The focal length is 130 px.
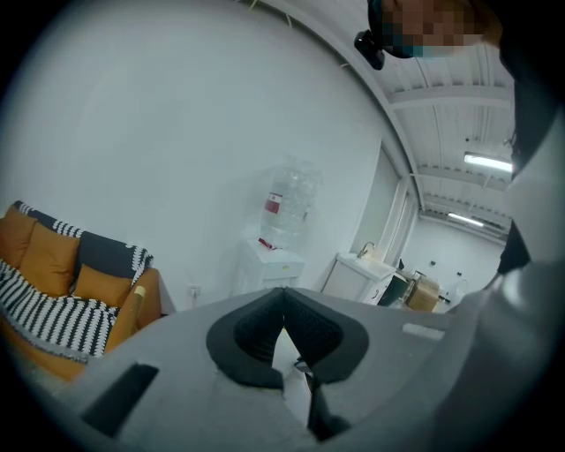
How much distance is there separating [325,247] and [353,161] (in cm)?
92.6

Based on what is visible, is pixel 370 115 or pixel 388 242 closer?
pixel 370 115

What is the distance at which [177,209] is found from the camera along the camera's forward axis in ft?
2.055

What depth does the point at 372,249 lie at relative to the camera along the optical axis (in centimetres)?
157.9

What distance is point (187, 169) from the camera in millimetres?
600

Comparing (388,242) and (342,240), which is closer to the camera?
(342,240)

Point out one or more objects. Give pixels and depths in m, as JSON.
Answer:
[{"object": "white wall", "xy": [176, 132], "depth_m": 0.511}]

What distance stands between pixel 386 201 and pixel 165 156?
10.235 feet

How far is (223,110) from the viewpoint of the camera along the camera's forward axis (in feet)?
1.928

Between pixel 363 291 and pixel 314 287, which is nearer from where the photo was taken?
pixel 363 291

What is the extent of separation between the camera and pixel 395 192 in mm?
2459

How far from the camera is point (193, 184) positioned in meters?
0.639

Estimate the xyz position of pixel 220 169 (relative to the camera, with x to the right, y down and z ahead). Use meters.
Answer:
(-0.355, -0.307, 0.683)

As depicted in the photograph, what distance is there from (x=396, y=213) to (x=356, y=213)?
2005 millimetres

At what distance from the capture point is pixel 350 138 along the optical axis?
108.6 cm

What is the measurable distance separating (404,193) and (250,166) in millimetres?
3384

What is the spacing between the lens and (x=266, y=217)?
2.381 ft

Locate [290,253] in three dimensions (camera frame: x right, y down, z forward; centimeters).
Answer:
(4.7, 18.1, 79.9)
